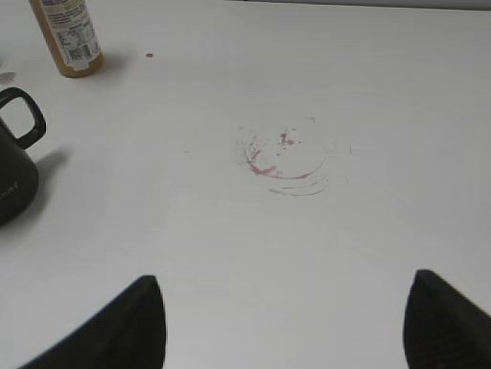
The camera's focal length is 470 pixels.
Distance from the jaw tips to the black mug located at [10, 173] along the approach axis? about 26.7 cm
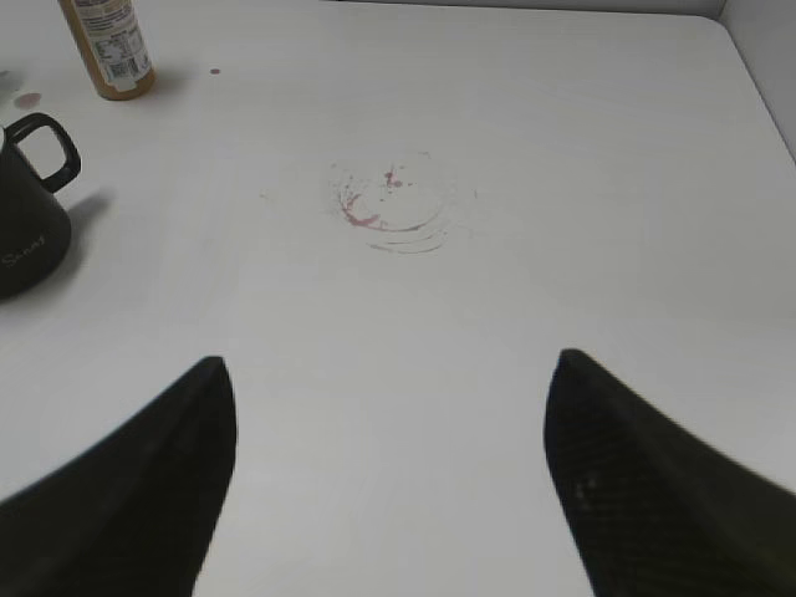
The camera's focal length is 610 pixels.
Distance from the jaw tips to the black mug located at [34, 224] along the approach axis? about 26.7 cm
